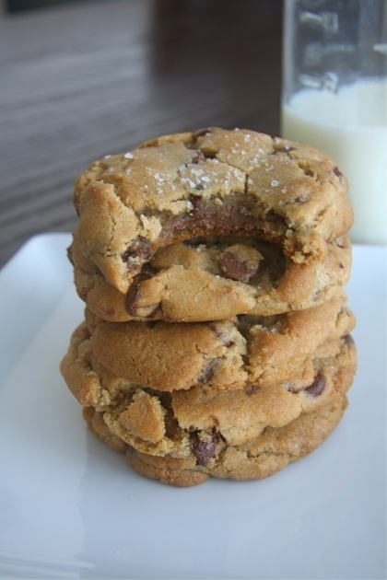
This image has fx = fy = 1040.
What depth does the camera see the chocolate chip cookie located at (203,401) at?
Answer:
31.0 cm
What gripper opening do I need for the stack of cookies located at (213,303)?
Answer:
8.0 cm
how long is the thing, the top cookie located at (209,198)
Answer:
7.9 cm
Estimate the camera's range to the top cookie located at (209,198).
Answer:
30.6 cm
